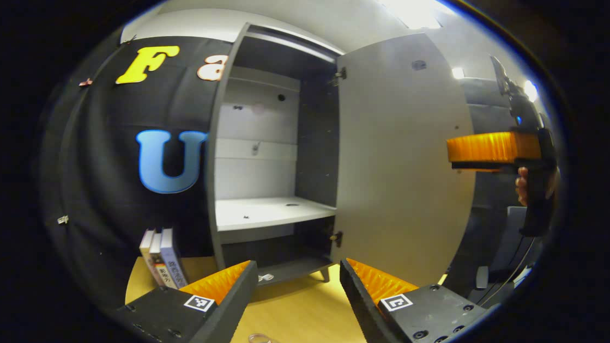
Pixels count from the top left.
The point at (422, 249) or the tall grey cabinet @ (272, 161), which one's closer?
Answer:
The point at (422, 249)
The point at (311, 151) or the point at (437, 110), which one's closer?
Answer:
The point at (437, 110)
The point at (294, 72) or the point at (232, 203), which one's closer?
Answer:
The point at (232, 203)
